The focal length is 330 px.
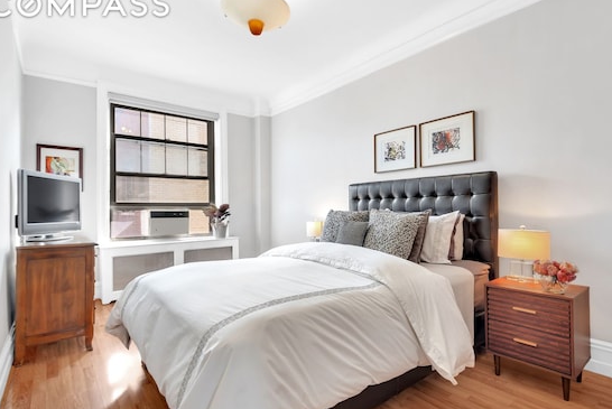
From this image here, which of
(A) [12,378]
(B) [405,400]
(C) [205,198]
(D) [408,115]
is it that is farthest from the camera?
(C) [205,198]

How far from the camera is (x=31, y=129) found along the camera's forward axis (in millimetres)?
3762

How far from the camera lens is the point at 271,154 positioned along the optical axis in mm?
5289

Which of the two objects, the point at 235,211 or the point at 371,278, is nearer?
the point at 371,278

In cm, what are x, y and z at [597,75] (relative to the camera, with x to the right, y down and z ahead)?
(189, -83, 204)

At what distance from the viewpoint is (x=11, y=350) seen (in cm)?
245

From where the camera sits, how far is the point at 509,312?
1968 mm

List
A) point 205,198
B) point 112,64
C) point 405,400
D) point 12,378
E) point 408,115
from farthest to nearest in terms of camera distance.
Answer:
point 205,198, point 112,64, point 408,115, point 12,378, point 405,400

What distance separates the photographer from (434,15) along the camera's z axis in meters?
2.91

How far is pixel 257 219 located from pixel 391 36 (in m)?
3.16

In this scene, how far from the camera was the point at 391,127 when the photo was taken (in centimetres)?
340

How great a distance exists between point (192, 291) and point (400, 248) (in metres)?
1.41

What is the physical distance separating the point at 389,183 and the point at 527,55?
58.0 inches

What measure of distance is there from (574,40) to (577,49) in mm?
69

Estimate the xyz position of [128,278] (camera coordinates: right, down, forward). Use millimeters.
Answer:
(-2159, 910, 4190)

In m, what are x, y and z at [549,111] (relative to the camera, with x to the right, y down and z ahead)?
(1.73, -0.66, 2.25)

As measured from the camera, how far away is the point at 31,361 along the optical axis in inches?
96.0

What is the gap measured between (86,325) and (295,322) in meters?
2.10

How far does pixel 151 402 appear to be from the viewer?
1858mm

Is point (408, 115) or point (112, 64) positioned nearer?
point (408, 115)

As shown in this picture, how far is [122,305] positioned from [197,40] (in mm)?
2648

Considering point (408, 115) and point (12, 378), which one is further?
point (408, 115)

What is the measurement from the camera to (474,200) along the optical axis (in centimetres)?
252
